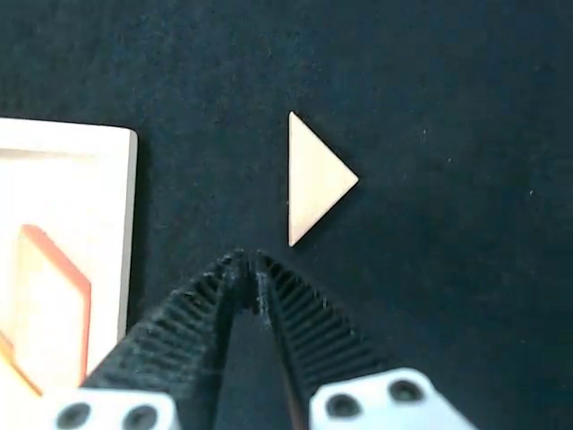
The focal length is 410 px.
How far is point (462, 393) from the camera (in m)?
0.161
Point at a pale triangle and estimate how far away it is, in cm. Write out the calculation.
Location: (314, 180)
Opposite edges: (288, 179), (358, 179)
Size in the image = 358 - 288 = 70 px
True size: about 2.6 cm
Depth = focal length * true size / size in the image = 410 * 2.6 / 70 = 15.2 cm
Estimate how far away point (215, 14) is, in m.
0.156
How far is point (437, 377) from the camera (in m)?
0.161
